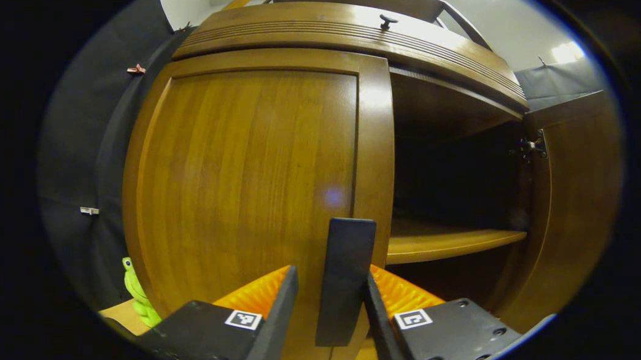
Query: distance camera the point at (289, 231)
Result: The point at (289, 231) sits about 14.6 cm away.
Query: I want to know how far the point at (388, 102) is from the camera.
Result: About 15.0 cm.
Query: At what distance from the camera does the point at (163, 213) appear?
Result: About 13.9 cm.
Query: What's the spatial distance between the point at (289, 231) and the point at (388, 102)?
Result: Estimated: 14.7 cm.
